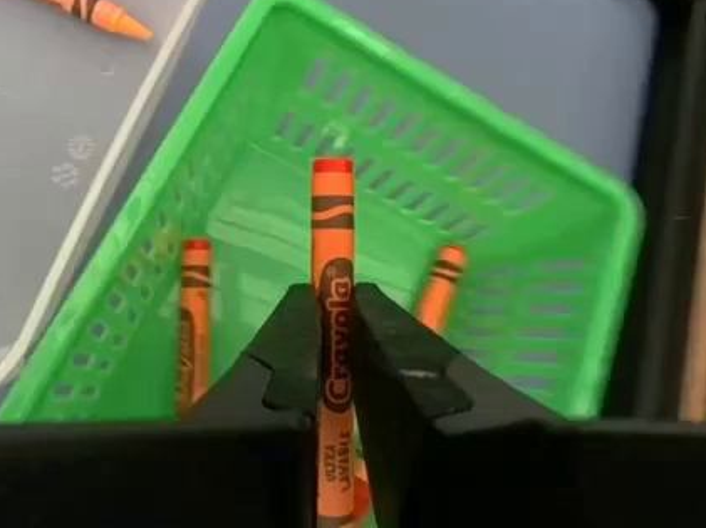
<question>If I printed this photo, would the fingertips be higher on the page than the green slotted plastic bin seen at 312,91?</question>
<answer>no</answer>
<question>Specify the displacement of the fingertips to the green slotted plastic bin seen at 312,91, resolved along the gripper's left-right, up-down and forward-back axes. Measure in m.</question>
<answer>0.005 metres to the left, then 0.038 metres up, then 0.060 metres forward</answer>
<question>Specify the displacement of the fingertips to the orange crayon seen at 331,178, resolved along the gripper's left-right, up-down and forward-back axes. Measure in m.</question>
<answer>0.003 metres to the left, then 0.028 metres up, then 0.003 metres forward</answer>
